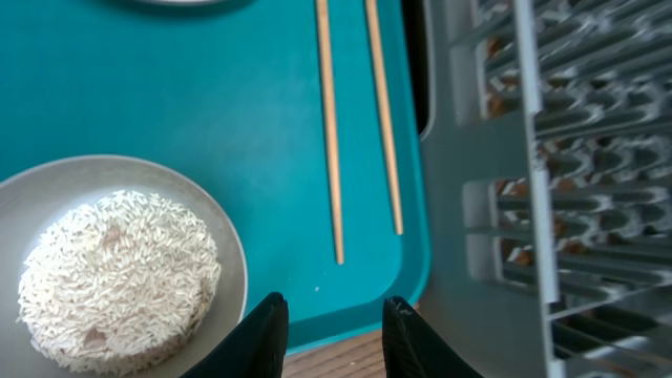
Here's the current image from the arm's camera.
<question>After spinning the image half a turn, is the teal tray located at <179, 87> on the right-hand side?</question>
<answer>yes</answer>
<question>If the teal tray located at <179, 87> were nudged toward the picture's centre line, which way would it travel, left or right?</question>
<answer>right</answer>
